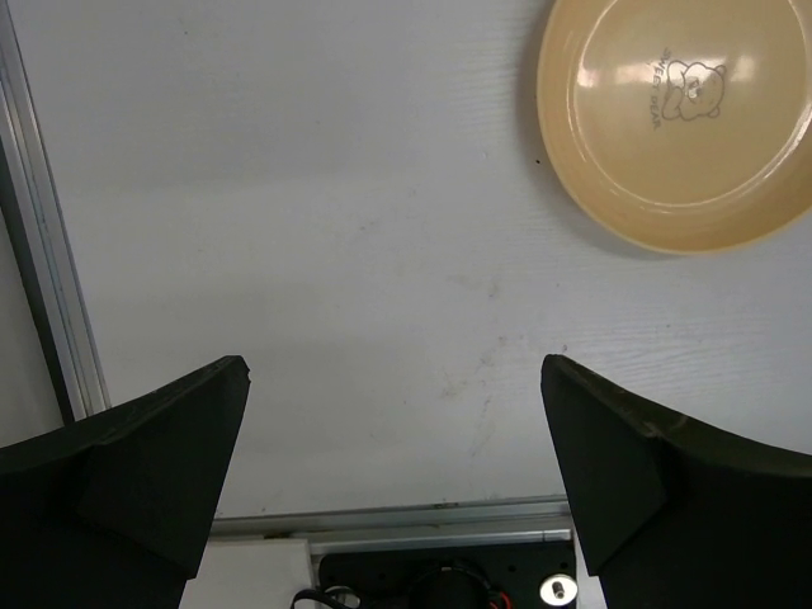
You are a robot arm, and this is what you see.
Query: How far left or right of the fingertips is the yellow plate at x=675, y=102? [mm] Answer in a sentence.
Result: The sideways correction needed to align the end effector with the yellow plate at x=675, y=102 is 163 mm right.
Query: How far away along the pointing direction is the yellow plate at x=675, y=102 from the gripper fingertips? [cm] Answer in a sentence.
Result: The along-axis distance from the fingertips to the yellow plate at x=675, y=102 works out to 19.6 cm.
